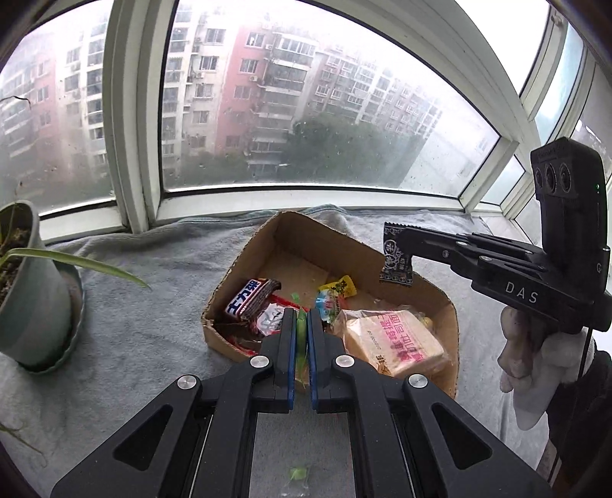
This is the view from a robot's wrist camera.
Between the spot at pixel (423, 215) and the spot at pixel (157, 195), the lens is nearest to the spot at pixel (157, 195).
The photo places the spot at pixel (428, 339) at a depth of 8.5 in.
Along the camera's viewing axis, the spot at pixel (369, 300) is 11.8 in out.
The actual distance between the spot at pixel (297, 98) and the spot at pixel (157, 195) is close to 8.8 in.
